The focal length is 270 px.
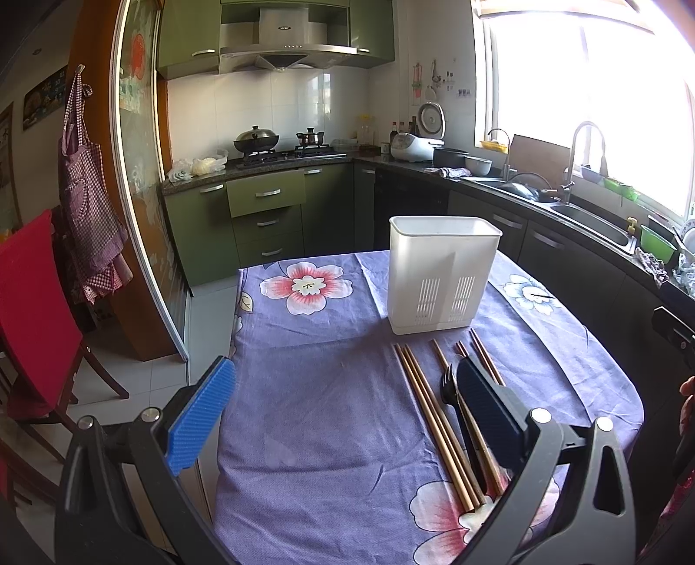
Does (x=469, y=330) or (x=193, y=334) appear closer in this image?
(x=469, y=330)

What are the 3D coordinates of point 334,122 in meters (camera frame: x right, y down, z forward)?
(-0.090, -1.446, 2.061)

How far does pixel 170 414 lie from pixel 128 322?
1447mm

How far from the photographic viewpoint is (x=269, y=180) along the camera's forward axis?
146.1 cm

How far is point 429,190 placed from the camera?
1.18 m

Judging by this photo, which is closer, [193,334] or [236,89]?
[193,334]

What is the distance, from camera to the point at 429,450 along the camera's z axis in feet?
0.76

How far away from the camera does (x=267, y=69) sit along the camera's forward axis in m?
1.56

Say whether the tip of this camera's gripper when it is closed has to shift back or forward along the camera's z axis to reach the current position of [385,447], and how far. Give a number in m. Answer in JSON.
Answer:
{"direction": "forward", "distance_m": 0.108}

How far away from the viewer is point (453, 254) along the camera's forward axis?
309mm

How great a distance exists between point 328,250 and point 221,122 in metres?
1.37

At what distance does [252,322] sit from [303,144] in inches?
69.68

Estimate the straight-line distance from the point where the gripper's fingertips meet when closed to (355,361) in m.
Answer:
0.22

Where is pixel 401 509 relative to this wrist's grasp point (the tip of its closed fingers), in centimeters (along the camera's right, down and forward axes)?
(5.3, 17.3, 4.9)

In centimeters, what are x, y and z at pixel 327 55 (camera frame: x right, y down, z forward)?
(-12.6, -165.0, 138.8)

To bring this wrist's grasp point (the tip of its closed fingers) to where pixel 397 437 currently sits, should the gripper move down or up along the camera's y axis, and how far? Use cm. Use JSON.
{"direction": "down", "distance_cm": 12.7}

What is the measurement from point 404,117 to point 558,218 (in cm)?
161.1

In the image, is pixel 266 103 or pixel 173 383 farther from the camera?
pixel 266 103

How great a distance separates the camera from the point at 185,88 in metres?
1.35

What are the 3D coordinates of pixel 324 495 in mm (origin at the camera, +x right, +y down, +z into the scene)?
(-19, 199, 195)

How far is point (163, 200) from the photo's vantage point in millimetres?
1381

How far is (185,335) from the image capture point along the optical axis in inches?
52.39

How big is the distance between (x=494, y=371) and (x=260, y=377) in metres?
0.31

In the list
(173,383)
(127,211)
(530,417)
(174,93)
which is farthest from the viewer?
(174,93)

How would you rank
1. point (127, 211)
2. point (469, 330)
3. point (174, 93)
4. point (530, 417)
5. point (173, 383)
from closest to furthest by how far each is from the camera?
point (530, 417), point (469, 330), point (127, 211), point (173, 383), point (174, 93)

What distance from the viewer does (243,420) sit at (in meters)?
0.26

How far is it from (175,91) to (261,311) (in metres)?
2.11
